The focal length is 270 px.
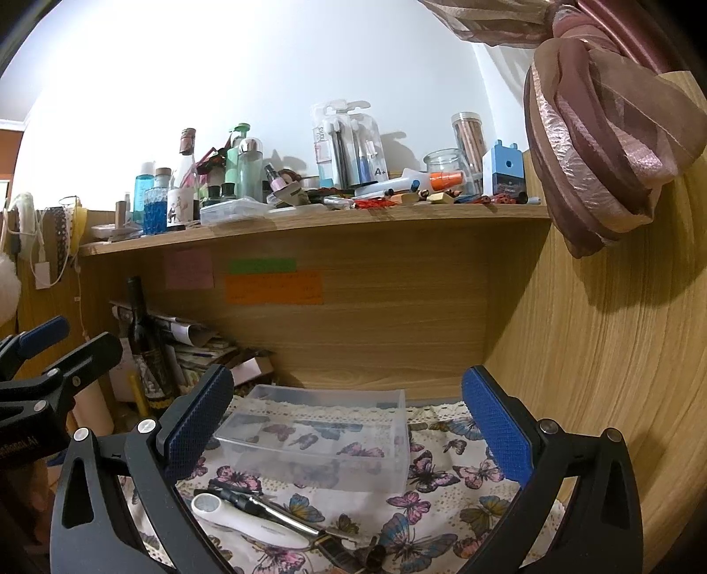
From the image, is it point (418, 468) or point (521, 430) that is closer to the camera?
point (521, 430)

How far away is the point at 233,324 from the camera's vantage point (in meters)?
0.546

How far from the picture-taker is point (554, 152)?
0.112 meters

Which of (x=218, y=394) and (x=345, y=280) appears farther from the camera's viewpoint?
(x=345, y=280)

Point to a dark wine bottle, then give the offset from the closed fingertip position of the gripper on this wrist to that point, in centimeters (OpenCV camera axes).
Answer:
(146,336), offset (-35.1, 3.7, 25.0)

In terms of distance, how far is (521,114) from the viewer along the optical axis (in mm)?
314

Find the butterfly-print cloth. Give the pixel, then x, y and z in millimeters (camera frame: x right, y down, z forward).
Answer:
[442,485], at (126, 254, 282)

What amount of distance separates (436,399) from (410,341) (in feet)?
0.456

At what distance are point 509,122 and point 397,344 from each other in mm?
481

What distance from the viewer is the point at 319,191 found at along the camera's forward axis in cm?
29.3

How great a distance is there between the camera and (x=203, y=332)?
1.732 feet

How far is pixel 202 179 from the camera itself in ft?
1.513

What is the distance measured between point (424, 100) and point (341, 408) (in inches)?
24.30

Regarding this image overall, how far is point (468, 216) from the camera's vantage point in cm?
25.4

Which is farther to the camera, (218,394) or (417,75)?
(417,75)

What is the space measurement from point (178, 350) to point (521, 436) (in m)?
0.545

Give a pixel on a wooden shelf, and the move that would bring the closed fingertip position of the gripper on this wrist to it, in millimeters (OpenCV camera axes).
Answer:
[309,221], offset (-40, -111, 145)

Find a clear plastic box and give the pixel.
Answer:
(318, 441)

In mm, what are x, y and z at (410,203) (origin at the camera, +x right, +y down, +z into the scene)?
(65, -93, 263)

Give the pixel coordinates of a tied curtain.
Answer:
(601,141)

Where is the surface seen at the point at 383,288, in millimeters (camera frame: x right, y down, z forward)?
(67, -9, 495)

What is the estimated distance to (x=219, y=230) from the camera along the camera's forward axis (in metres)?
0.285
